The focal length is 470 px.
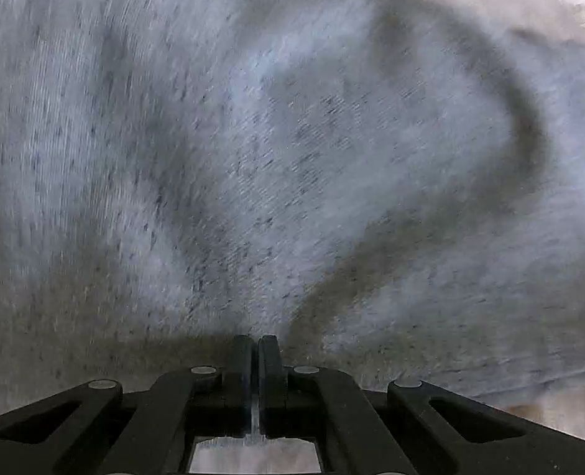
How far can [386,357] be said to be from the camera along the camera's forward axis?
0.15 metres

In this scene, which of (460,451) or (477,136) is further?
(477,136)

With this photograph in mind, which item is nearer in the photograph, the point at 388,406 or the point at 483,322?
the point at 388,406

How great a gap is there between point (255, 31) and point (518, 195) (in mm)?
120

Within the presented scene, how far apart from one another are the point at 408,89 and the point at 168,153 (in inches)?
3.67

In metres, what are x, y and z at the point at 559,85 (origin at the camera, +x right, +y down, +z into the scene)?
(0.123, -0.069, 0.178)

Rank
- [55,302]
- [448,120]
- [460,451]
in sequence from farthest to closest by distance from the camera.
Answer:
[448,120] → [55,302] → [460,451]

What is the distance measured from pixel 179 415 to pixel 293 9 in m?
0.15

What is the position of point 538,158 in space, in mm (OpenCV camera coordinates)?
(103, -33, 172)

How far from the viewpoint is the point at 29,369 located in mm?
131

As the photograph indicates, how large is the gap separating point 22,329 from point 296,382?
9.7 centimetres

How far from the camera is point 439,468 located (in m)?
0.07

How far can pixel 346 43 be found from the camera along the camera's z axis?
6.58 inches

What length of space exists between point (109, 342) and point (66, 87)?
0.09m

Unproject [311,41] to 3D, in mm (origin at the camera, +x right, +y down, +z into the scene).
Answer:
(8, -74, 164)

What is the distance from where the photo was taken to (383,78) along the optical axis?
16.8cm

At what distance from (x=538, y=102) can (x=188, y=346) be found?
0.17m

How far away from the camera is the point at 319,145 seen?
15.9 centimetres

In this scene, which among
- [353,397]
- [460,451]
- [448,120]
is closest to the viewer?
[460,451]

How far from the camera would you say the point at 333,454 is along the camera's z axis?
73mm

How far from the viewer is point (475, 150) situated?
0.17 metres

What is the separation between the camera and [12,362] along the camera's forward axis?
0.13 metres

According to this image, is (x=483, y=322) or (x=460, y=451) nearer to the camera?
(x=460, y=451)
